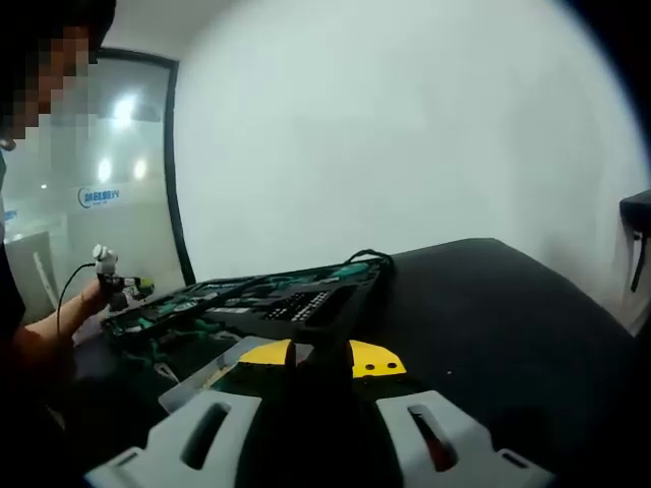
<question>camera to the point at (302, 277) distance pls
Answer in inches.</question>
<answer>15.3in</answer>
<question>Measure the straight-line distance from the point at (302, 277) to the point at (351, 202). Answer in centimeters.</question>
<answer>27.4cm</answer>
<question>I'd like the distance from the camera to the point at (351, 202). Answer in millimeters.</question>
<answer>571mm</answer>
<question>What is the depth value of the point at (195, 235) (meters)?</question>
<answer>0.898m</answer>
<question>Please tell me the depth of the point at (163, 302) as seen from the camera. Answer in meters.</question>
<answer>0.398m</answer>
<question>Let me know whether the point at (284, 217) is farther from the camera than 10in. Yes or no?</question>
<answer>yes</answer>
